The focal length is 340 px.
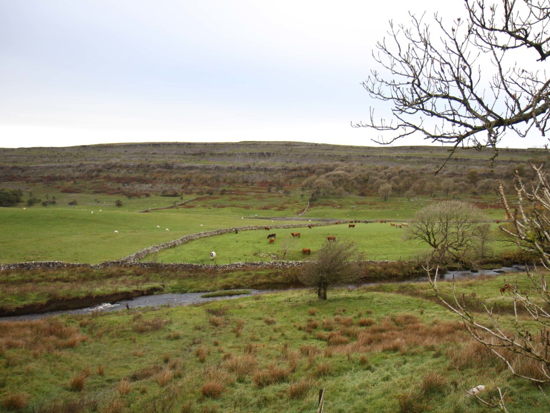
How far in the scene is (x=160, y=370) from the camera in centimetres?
1197

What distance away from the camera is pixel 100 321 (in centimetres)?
1863

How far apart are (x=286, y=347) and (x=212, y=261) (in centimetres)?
2229

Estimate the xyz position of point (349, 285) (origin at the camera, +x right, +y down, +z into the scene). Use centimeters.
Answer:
(661, 695, 2985)

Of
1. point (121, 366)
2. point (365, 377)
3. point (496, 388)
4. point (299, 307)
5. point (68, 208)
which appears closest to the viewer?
point (496, 388)

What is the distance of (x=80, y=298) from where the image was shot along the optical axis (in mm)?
25085

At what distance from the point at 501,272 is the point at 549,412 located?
30.4 meters

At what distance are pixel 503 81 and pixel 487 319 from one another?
13.5 metres

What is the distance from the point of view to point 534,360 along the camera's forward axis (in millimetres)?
7205

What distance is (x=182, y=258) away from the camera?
115 feet

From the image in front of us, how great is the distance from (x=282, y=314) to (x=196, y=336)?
5519 mm

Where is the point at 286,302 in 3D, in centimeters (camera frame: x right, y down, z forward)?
(80, 633, 2233)

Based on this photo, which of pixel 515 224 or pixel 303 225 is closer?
pixel 515 224

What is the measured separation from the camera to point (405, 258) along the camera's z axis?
35.1 metres

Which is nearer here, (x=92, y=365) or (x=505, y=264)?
(x=92, y=365)

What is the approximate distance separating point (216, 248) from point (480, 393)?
34.9 m

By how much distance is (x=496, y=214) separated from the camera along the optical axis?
2708 inches

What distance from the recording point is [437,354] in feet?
34.2

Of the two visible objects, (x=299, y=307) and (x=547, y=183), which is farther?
(x=299, y=307)

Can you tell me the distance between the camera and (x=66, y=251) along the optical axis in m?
34.6

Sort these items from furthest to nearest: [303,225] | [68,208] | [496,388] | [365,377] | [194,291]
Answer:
[68,208] > [303,225] > [194,291] > [365,377] > [496,388]

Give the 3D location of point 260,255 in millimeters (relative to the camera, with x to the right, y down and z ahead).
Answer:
(-1523, 5245, 36821)

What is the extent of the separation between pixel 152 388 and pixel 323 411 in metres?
5.45
